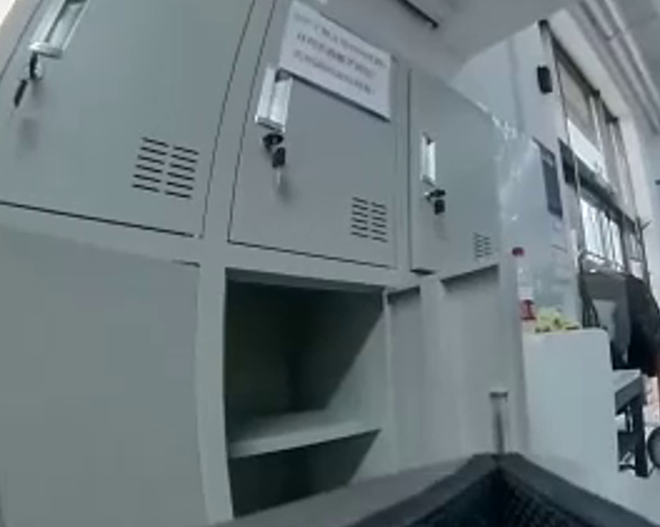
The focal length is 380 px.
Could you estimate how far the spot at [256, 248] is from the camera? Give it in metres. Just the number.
0.500
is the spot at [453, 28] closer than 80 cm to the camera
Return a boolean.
False
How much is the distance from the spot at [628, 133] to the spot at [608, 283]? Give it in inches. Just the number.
180.1
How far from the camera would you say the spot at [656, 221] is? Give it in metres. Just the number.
4.261
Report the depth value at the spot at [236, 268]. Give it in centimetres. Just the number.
48.2
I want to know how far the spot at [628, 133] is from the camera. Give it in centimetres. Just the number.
456.5
